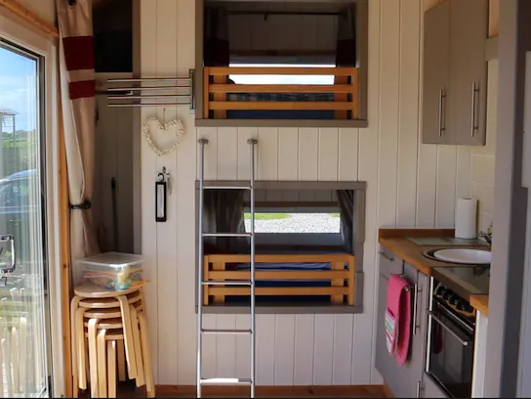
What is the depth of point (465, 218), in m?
3.740
